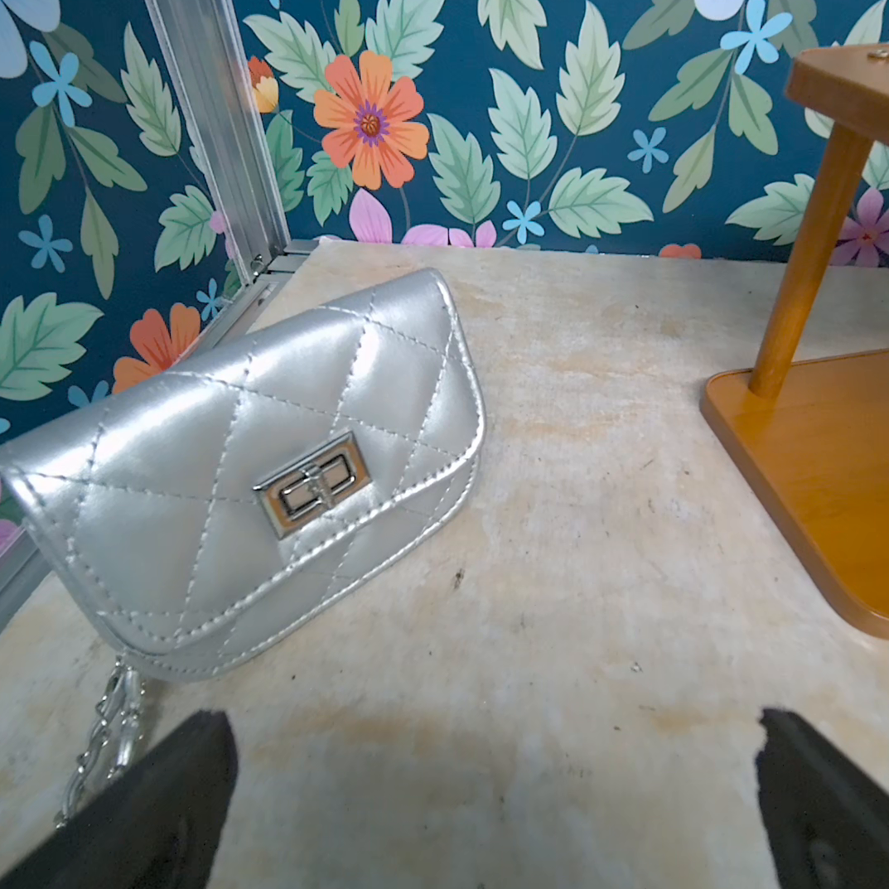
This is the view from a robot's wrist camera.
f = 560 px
Operator: Is the silver quilted purse sitting left or right of the fingertips?
Robot: Left
Operator: Where along the depth axis is the silver quilted purse, counting from the camera? Roughly is fine.
Robot: About 16 cm
